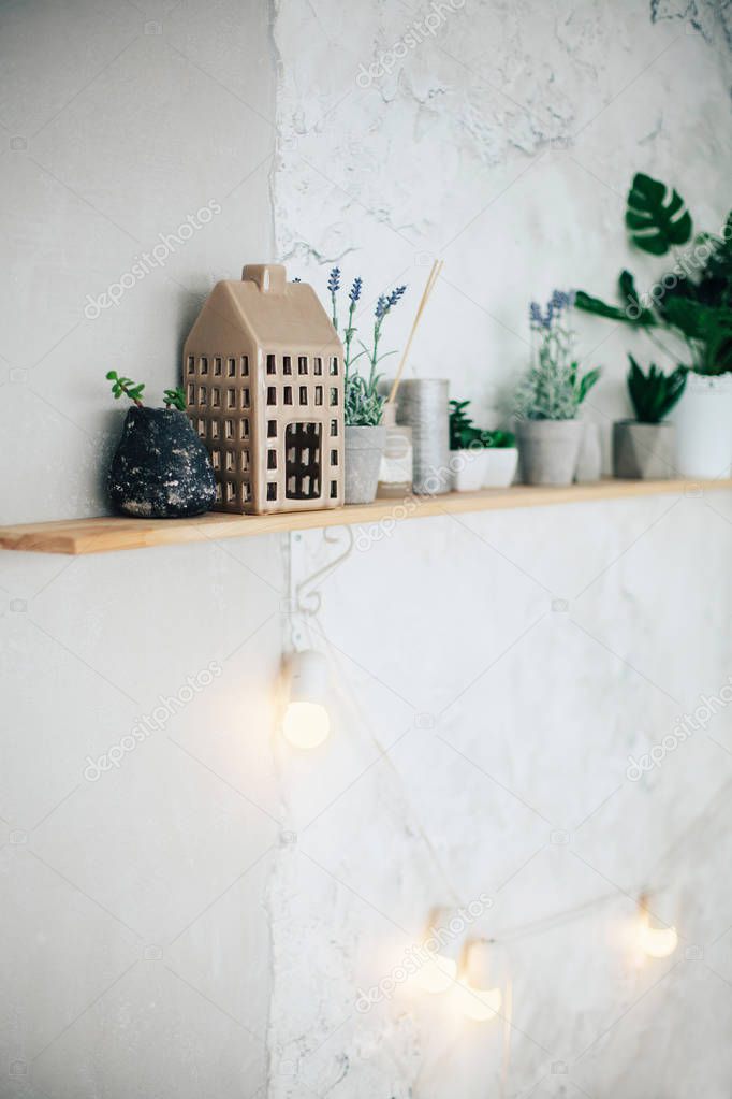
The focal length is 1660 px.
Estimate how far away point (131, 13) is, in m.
1.399
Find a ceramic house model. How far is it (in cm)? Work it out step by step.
Position in the image: (266, 394)
Edge pixels: (249, 268), (284, 509)
Size in pixels = √((284 - 249)² + (509 - 268)²) = 244 px
Physical size ≈ 20.7 cm
Distance from the camera = focal length × physical size / size in pixels = 1660 × 20.7 / 244 = 140.8 cm
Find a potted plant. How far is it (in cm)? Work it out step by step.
Position in the image: (361, 392)
Edge pixels: (359, 278), (363, 503)
Size in pixels = √((363 - 359)² + (503 - 278)²) = 225 px
Physical size ≈ 20.2 cm
Distance from the camera = focal length × physical size / size in pixels = 1660 × 20.2 / 225 = 149.0 cm
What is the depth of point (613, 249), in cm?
190.7
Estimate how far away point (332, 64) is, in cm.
157.0
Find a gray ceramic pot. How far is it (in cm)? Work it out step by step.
Position in the image: (363, 462)
Edge pixels: (357, 503), (368, 428)
Size in pixels = √((368 - 357)² + (503 - 428)²) = 76 px
Physical size ≈ 6.7 cm
Distance from the camera = focal length × physical size / size in pixels = 1660 × 6.7 / 76 = 146.3 cm
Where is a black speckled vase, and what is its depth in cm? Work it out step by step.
Position in the image: (160, 467)
Edge pixels: (141, 408), (177, 518)
Size in pixels = √((177 - 141)² + (518 - 408)²) = 116 px
Physical size ≈ 9.3 cm
Distance from the camera = focal length × physical size / size in pixels = 1660 × 9.3 / 116 = 133.1 cm
